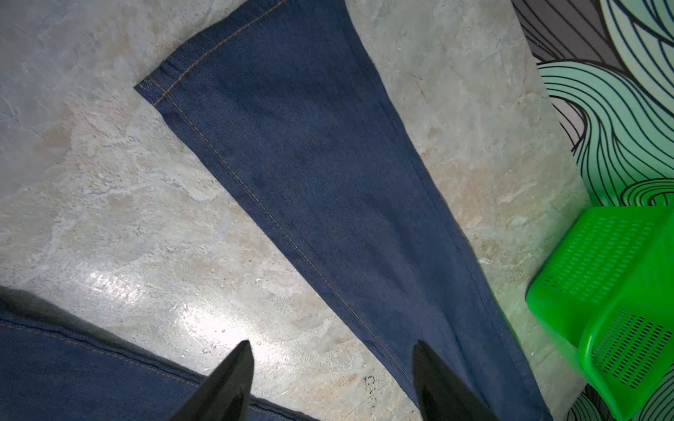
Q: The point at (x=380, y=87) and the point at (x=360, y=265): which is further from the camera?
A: the point at (x=360, y=265)
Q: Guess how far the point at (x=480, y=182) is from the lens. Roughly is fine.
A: 300 millimeters
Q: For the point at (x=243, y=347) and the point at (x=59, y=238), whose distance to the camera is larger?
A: the point at (x=59, y=238)
